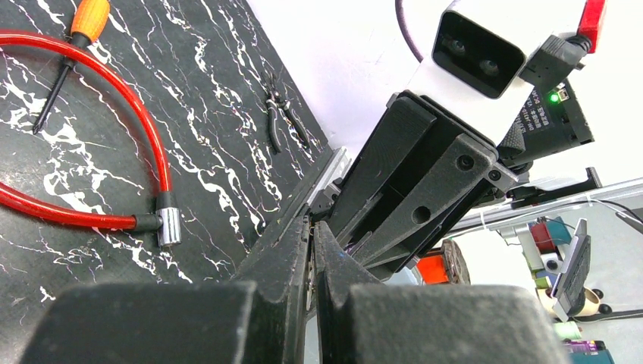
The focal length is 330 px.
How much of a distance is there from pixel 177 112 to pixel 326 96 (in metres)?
0.39

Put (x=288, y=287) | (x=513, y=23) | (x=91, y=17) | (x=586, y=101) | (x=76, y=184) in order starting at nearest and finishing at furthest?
1. (x=288, y=287)
2. (x=513, y=23)
3. (x=76, y=184)
4. (x=91, y=17)
5. (x=586, y=101)

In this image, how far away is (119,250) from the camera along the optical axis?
0.33 meters

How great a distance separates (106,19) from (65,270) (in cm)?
30.0

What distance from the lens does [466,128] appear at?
169 millimetres

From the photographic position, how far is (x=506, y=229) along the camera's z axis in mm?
766

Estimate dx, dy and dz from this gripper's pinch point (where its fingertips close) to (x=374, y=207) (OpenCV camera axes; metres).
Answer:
(0.034, -0.006, 0.030)

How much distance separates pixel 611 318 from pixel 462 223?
7.988 feet

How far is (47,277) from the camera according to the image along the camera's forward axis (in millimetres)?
273

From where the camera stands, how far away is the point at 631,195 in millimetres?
646

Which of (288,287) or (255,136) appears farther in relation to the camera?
(255,136)

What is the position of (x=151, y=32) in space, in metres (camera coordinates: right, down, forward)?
(-0.225, -0.210, 0.445)

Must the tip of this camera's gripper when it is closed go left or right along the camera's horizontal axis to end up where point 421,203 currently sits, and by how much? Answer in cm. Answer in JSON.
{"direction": "right", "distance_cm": 5.5}

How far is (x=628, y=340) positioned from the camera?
2.19 meters

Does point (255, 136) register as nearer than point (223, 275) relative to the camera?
No

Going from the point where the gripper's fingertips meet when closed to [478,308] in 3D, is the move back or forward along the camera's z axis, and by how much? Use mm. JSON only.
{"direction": "back", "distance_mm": 117}

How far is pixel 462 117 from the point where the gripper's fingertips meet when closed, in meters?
0.10

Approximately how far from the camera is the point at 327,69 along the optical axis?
72.4 centimetres

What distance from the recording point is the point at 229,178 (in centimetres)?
48.3

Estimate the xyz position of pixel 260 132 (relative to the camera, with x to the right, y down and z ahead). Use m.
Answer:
(-0.097, -0.093, 0.578)

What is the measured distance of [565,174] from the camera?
1.393 feet

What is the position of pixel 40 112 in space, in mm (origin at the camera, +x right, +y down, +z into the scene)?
(-260, -69, 306)

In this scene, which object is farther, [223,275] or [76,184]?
[223,275]

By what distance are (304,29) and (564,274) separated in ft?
2.42

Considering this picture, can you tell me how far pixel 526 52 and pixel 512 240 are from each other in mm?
797

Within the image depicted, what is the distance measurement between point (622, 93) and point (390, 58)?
422mm

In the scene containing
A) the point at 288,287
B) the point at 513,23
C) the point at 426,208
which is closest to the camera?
the point at 288,287
